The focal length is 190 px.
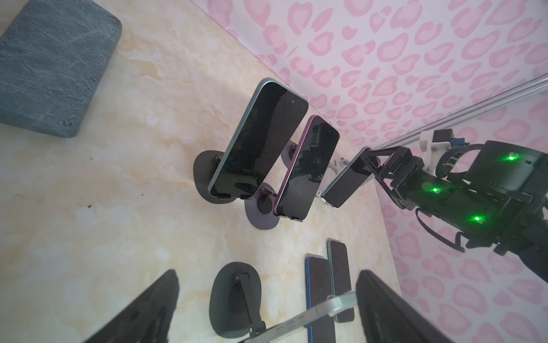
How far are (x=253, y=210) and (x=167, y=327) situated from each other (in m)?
0.245

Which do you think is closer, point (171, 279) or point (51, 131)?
point (171, 279)

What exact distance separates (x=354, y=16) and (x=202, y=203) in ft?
1.698

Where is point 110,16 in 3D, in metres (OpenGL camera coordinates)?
(-0.192, 0.178, -0.236)

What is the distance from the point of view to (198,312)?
0.745ft

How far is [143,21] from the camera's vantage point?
0.304 metres

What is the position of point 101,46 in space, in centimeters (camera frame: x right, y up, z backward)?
(-18.9, 13.4, -21.9)

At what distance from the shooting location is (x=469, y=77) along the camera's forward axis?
57.5 centimetres

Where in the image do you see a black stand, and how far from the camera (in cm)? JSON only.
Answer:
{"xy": [234, 299], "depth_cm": 25.6}

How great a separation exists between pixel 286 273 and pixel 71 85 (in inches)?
14.39

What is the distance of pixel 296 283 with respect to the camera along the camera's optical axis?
0.342 metres

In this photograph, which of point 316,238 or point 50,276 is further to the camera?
point 316,238

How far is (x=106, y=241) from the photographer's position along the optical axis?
0.193 metres

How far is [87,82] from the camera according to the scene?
20.0cm

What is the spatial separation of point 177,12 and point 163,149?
0.272 metres

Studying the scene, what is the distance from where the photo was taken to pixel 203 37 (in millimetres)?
387

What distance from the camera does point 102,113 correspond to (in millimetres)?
226

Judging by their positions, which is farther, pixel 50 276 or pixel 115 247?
pixel 115 247
